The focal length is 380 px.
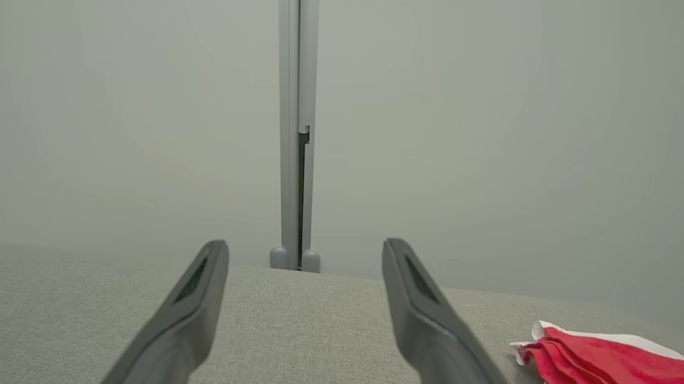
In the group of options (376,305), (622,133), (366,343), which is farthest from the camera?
(622,133)

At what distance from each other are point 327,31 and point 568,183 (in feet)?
1.636

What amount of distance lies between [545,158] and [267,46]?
0.526 metres

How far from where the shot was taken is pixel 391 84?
68.2 centimetres

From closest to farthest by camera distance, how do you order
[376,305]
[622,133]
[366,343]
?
[366,343] → [376,305] → [622,133]

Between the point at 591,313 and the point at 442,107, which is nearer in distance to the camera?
the point at 591,313

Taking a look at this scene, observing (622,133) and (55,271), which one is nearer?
(55,271)

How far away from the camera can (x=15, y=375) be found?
26.4 centimetres

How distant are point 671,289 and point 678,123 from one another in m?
0.316

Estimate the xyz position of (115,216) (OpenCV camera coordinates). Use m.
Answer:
(-0.508, 0.056, 0.813)

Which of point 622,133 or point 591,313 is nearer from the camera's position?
point 591,313

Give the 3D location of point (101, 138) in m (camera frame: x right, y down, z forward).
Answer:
(-0.504, -0.113, 0.754)

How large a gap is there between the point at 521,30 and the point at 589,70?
128 millimetres

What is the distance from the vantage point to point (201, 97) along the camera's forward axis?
714 mm

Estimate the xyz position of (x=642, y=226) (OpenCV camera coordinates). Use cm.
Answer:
(53.0, 6.1, 73.0)

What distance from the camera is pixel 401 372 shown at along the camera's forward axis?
1.039ft

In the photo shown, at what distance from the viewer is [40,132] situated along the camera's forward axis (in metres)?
0.756

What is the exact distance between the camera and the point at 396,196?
750mm

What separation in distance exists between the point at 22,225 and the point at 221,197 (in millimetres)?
532

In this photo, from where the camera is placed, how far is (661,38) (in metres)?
0.629

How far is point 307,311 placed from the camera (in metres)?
0.388

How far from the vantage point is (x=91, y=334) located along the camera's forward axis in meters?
0.316

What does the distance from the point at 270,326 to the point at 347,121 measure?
1.454 ft
